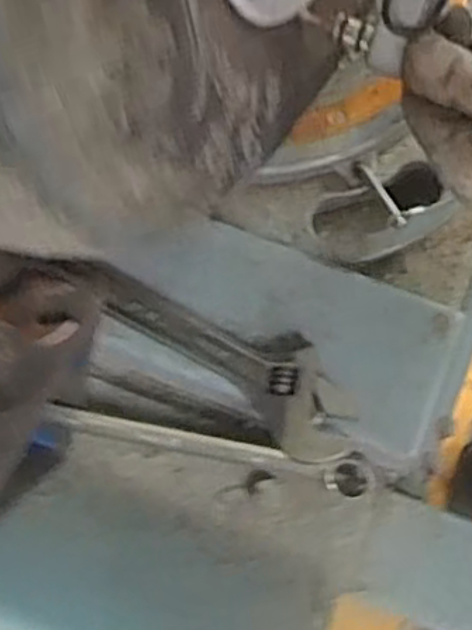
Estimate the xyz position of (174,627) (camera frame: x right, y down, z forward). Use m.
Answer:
(-0.036, 0.182, 0.482)

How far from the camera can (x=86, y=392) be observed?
572 millimetres

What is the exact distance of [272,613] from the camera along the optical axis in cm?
50.2

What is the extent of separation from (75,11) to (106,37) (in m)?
0.016

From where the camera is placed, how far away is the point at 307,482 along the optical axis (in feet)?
1.802

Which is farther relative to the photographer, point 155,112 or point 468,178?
point 468,178

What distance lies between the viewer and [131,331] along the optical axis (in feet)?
1.751

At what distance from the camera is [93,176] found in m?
0.282

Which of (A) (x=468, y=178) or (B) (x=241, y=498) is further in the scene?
(B) (x=241, y=498)

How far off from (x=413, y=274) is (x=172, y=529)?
24.4 centimetres

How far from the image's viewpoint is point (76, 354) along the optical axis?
51.5cm

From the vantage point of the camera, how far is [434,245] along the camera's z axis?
60.4 cm

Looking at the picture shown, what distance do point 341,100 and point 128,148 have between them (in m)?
0.335

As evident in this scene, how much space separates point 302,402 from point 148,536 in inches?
5.28

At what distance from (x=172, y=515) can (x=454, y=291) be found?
24.8 centimetres

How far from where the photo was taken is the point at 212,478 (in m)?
0.560

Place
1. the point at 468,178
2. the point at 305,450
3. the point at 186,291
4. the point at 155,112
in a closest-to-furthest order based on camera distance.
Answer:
the point at 155,112
the point at 468,178
the point at 305,450
the point at 186,291

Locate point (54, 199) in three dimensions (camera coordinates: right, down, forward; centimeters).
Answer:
(-5.8, -3.6, 27.9)

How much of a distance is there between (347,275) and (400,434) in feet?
0.364

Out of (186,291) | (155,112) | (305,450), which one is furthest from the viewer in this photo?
(186,291)

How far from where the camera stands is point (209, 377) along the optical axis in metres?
0.533

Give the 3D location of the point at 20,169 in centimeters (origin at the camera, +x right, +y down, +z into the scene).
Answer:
(-6.2, -4.1, 25.6)
